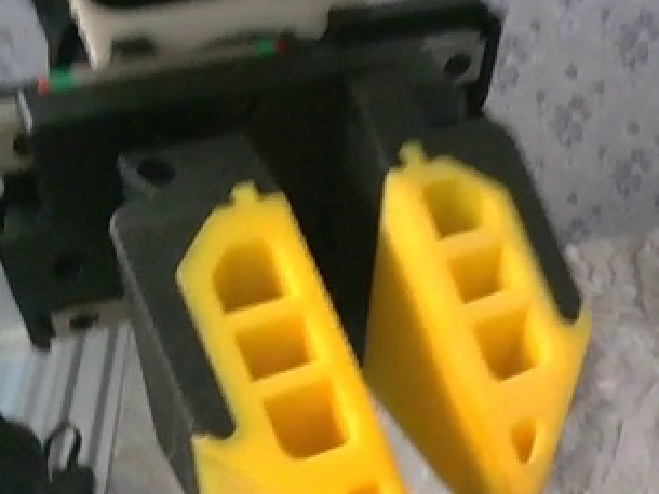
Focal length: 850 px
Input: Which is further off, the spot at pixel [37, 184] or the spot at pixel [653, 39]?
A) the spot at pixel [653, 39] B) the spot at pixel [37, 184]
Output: A
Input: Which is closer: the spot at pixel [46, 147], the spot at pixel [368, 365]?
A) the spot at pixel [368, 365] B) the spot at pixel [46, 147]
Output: B
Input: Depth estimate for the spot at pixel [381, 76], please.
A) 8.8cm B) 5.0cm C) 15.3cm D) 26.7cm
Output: C
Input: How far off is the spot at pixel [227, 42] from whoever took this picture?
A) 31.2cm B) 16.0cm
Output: B
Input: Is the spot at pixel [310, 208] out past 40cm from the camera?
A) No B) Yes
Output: A
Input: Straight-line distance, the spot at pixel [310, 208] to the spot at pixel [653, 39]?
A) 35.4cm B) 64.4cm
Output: B
